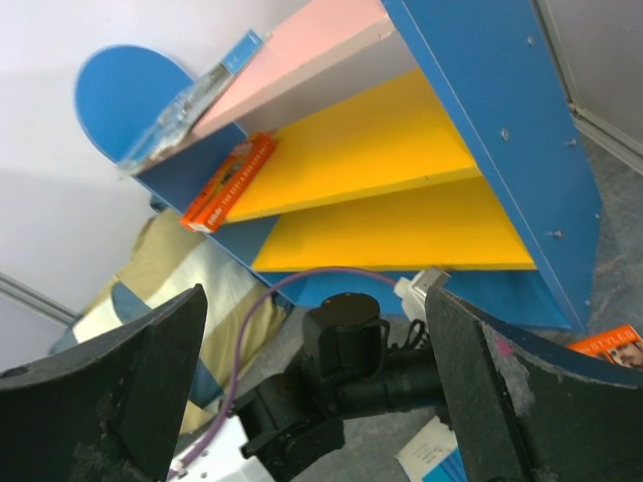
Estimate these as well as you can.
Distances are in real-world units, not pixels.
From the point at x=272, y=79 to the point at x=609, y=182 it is 48.2 cm.
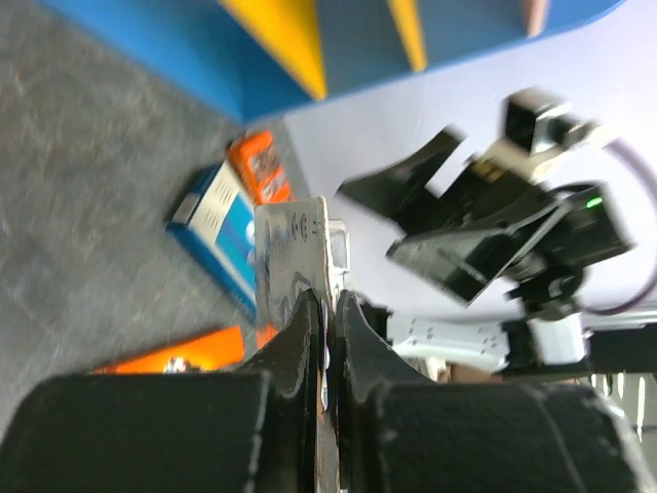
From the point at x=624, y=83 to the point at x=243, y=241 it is 65.1 cm.
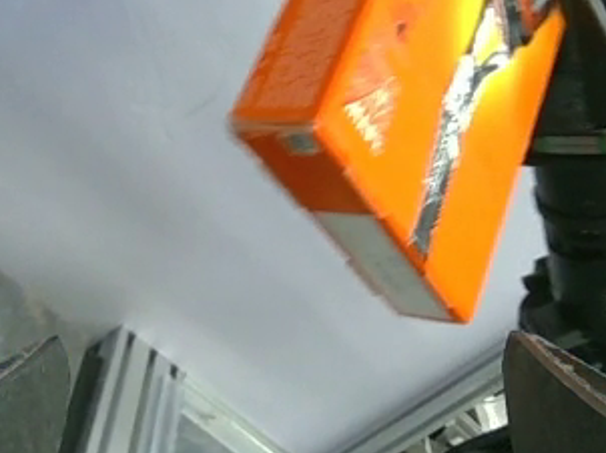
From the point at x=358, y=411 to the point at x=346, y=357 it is 7.9 cm.
